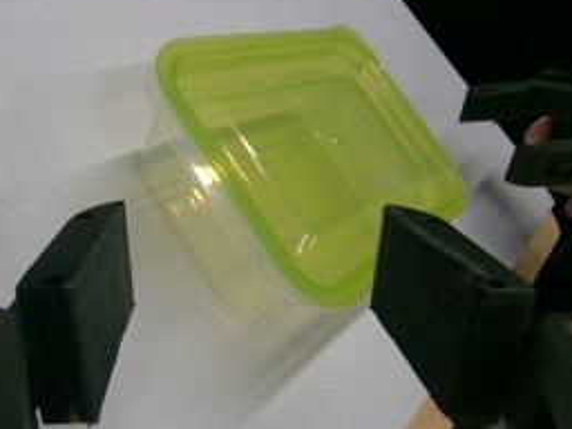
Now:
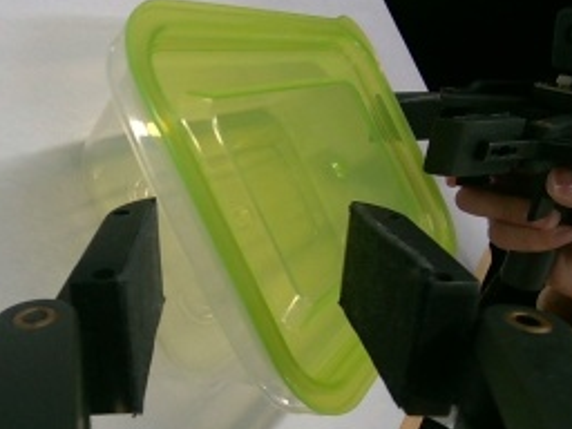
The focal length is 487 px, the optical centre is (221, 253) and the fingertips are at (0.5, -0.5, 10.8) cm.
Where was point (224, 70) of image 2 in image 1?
[238, 80]
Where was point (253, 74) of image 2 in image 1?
[261, 83]
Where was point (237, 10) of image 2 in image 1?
[239, 37]
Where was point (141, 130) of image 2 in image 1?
[178, 135]
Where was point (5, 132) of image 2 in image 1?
[88, 147]
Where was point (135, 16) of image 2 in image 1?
[160, 54]
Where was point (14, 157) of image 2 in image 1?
[95, 163]
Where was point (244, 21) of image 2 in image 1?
[245, 44]
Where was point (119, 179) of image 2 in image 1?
[170, 174]
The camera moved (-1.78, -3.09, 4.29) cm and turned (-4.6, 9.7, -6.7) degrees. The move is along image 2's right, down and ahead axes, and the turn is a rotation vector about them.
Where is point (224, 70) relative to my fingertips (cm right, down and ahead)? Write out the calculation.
Match in image 1: (238, 80)
Lens distortion: small
Corrected for the turn = (238, 80) rotated by (4.6, -9.7, 6.7) degrees = (178, 32)
Parallax in x = 178 - 224 = -46 px
Pixels from centre = 178 - 221 = -43 px
Depth = (focal length · move right - pixels from centre · move ahead) / parallax = (487 · (-1.78) - (-43) · 4.29) / (-46) = (-866.86 - (-184.47)) / (-46) = -682.39 / (-46) = 14.8 cm
Right of the camera = (x - centre x) · depth / focal length = (224 - 221) · 14.8 / 487 = 0.1 cm
Down from the camera = (y - centre y) · depth / focal length = (70 - 253) · 14.8 / 487 = -5.6 cm
From the fingertips = (right, down, depth) - fingertips = (0.1, -5.6, 14.8) - (0.5, -0.5, 10.8) = (-0.4, -5.1, 4.0) cm
Between the fingers? no
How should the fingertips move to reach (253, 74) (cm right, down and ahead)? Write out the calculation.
Match in image 1: (261, 83)
Lens distortion: small
Corrected for the turn = (261, 83) rotated by (4.6, -9.7, 6.7) degrees = (201, 40)
Parallax in x = 201 - 253 = -52 px
Pixels from centre = 201 - 221 = -20 px
Depth = (focal length · move right - pixels from centre · move ahead) / parallax = (487 · (-1.78) - (-20) · 4.29) / (-52) = (-866.86 - (-85.8)) / (-52) = -781.06 / (-52) = 15.0 cm
Right of the camera = (x - centre x) · depth / focal length = (253 - 221) · 15.0 / 487 = 1.0 cm
Down from the camera = (y - centre y) · depth / focal length = (74 - 253) · 15.0 / 487 = -5.5 cm
From the fingertips = (right, down, depth) - fingertips = (1.0, -5.5, 15.0) - (0.5, -0.5, 10.8) = (0.5, -5.0, 4.2) cm
Between the fingers? no
